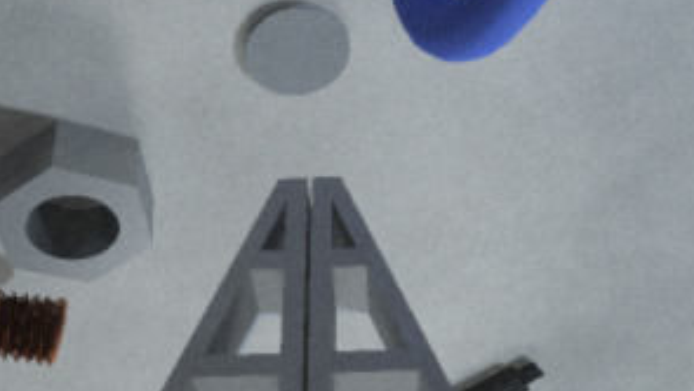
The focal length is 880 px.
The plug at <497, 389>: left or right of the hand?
right
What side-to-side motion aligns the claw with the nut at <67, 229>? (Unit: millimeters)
left: 62
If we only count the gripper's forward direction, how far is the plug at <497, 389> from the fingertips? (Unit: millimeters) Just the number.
30
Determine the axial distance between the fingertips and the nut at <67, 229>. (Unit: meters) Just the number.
0.032
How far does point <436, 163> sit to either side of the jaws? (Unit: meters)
right: 0.028
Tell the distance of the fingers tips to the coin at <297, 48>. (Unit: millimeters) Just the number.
59
